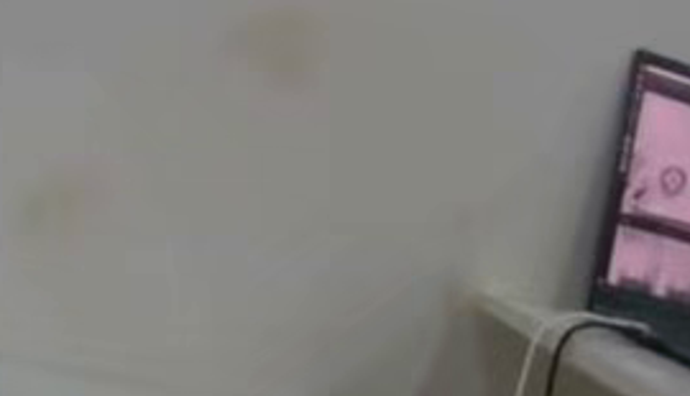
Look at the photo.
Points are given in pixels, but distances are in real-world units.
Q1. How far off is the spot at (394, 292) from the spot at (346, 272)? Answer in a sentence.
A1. In the real scene, the spot at (346, 272) and the spot at (394, 292) are separated by 5.3cm, point to point.

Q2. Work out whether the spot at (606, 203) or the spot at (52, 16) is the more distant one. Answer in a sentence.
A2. Comparing the spot at (52, 16) and the spot at (606, 203), the more distant object is the spot at (606, 203).

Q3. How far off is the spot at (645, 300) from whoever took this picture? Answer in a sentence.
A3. Looking through the camera, the spot at (645, 300) is about 82.8cm away.

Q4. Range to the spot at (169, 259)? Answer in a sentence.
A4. The z-distance from the camera to the spot at (169, 259) is 72.9cm.

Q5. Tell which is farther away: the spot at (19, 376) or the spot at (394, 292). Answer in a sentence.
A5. Between the spot at (19, 376) and the spot at (394, 292), the object deeper in the scene is the spot at (394, 292).

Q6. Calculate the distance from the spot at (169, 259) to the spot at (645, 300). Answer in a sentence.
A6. Measured point to point, the spot at (169, 259) and the spot at (645, 300) are 45.0cm apart.

